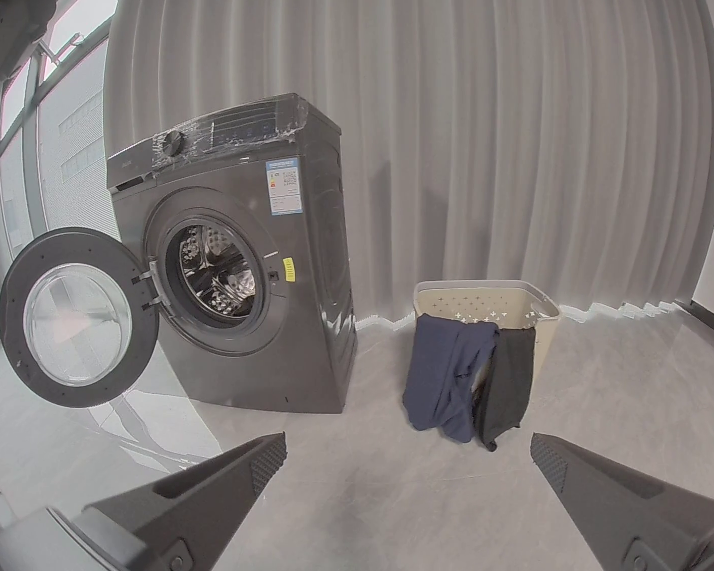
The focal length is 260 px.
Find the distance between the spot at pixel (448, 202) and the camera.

96.8 cm.

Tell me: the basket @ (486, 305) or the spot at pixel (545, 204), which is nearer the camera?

The basket @ (486, 305).

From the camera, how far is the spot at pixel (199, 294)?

88.2 cm.

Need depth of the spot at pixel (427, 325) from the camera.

56.6 cm.

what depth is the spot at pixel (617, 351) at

78.3 cm.

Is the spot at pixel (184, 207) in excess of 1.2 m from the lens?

No.

